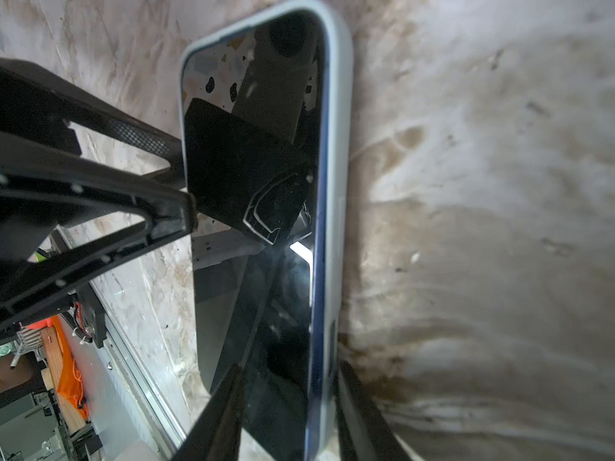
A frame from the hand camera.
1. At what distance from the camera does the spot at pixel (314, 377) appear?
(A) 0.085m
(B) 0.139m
A
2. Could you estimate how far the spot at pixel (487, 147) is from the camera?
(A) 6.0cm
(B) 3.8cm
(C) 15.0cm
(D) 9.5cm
A
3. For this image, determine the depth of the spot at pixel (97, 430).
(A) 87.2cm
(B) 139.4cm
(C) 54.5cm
C
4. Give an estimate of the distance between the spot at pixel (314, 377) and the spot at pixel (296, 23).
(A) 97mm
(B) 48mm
A
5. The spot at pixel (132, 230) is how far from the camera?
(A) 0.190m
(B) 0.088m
B
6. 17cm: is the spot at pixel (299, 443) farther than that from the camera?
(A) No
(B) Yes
A
